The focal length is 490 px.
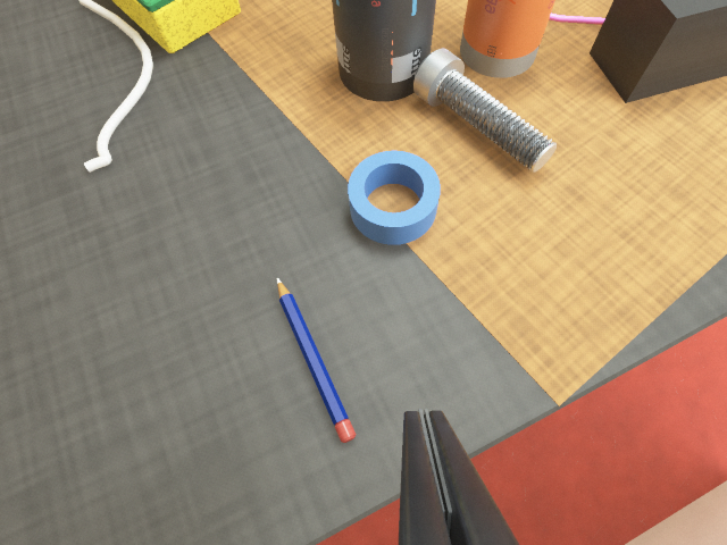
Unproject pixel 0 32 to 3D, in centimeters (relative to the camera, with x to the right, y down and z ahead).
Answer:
(-26.4, -17.5, 35.5)

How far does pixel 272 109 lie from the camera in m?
0.314

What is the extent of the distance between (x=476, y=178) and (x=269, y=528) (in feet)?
0.690

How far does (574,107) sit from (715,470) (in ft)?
2.846

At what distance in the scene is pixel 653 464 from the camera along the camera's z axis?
86.9cm

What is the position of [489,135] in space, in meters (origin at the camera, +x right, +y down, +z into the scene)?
(0.073, -0.080, 0.286)

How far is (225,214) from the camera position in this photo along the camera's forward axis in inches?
11.09

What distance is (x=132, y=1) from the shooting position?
0.322 metres

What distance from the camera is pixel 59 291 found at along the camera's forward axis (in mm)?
264

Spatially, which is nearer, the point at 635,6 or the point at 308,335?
the point at 308,335

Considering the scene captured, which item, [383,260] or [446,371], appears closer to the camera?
[446,371]

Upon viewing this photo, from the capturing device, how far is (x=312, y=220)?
0.278 metres

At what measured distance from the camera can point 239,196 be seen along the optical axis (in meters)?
0.286

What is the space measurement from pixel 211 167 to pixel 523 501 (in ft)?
2.663

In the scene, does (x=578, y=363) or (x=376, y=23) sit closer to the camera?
(x=578, y=363)

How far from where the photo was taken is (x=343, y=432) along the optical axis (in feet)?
0.724

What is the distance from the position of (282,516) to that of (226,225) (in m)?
0.154
